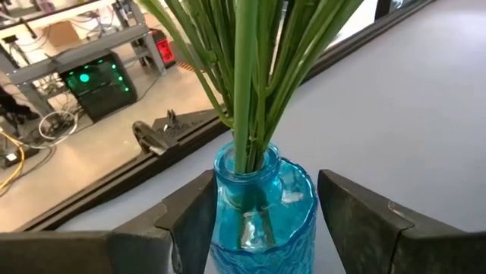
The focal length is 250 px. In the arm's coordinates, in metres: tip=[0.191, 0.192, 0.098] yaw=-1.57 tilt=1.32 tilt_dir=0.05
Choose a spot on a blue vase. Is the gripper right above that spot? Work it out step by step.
Blue vase: at (263, 234)
Where the gripper would land: (268, 182)
Offset right in the picture ≈ -0.005 m
Offset up in the picture ≈ -0.015 m
Picture right, in the arm's axes = (cos(yaw), sin(yaw)) = (cos(-1.57), sin(-1.57)) = (0.001, -1.000)
Picture up, in the arm's axes = (-sin(yaw), cos(yaw)) = (1.000, 0.001)
Move = offset right * picture right + offset up * picture up = -0.005 * (0.001, -1.000) + (-0.015) * (1.000, 0.001) = (-0.015, 0.005) m
Target = tip + move = (0.191, 0.192) + (-0.015, 0.005) = (0.176, 0.197) m
Length of the move = sqrt((-0.015)^2 + 0.005^2) = 0.016 m
Lined up (within 0.02 m)? 0.016 < 0.02, so yes
